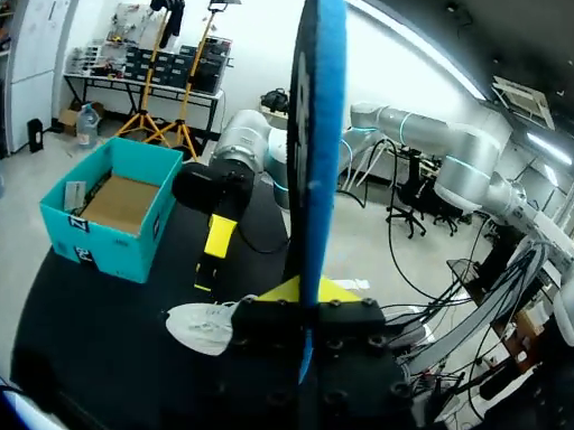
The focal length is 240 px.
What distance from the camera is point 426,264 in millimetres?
2383

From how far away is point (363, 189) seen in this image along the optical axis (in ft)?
11.651

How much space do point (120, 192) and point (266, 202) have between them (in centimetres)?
55.5

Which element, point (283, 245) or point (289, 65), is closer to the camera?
point (283, 245)

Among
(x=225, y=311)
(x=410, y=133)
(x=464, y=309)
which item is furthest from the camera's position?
(x=464, y=309)

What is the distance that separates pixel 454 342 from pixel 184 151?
9.414 ft

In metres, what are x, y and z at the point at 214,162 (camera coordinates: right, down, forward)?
(-0.116, -0.081, 0.359)

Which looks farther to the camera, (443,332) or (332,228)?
(332,228)

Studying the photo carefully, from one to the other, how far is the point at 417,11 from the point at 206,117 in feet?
11.143

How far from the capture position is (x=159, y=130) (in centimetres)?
242.6

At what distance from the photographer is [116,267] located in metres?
0.414

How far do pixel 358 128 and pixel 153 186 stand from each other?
71.0 cm

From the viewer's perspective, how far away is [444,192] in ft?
1.383

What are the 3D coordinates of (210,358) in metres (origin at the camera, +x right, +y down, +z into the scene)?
(-0.157, 0.287, 0.388)

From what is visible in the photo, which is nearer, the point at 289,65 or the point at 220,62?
the point at 220,62

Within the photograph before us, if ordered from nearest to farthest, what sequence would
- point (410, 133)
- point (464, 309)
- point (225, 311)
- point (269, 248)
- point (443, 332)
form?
point (225, 311) → point (410, 133) → point (269, 248) → point (443, 332) → point (464, 309)

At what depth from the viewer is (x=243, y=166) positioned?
36.2cm

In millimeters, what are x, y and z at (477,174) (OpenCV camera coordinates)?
(391, -76, 367)

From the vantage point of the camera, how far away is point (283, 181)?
47.8cm

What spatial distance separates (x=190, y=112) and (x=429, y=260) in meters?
3.691

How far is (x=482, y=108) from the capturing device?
10.607 ft

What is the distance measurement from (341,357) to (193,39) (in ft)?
10.660

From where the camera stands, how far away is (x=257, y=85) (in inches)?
109.30
